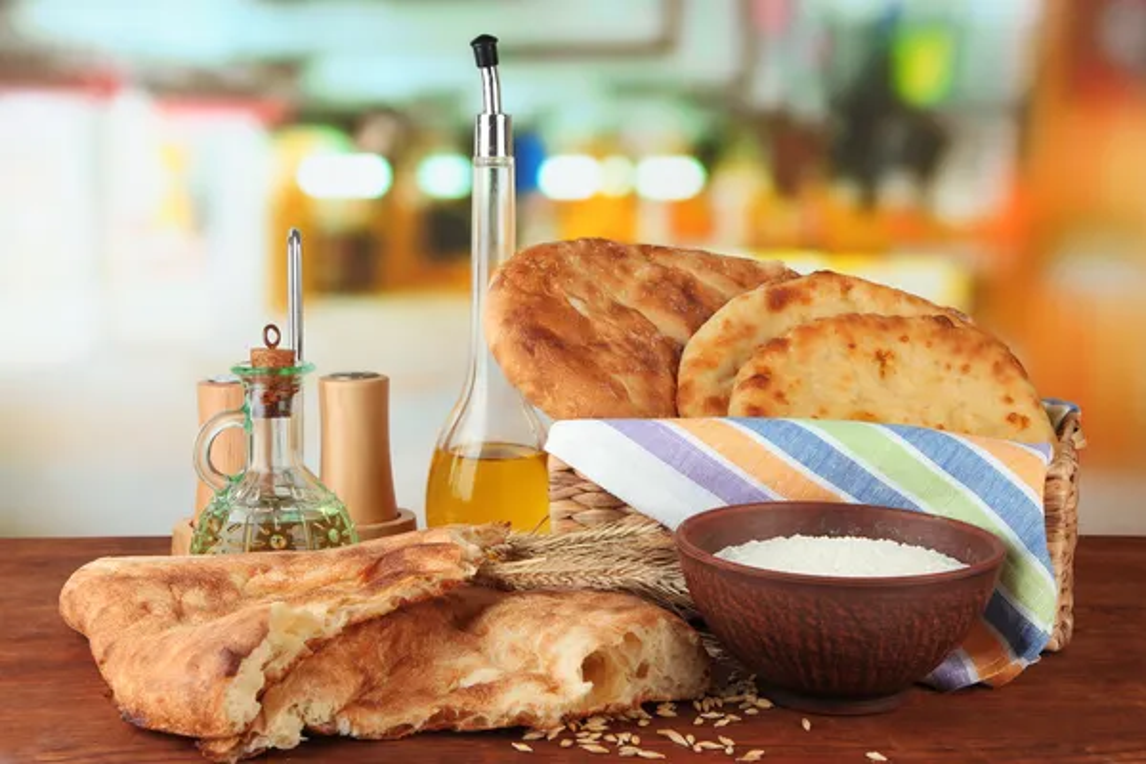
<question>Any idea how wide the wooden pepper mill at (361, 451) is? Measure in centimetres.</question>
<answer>4.2 centimetres.</answer>
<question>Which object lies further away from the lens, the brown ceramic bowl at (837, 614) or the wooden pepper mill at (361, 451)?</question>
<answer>The wooden pepper mill.</answer>
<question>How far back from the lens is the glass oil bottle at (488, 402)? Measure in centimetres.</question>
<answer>127.1 centimetres.</answer>
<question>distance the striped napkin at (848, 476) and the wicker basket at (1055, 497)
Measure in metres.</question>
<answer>0.110 metres.</answer>
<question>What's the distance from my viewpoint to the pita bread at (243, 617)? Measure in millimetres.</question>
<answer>995 millimetres.</answer>
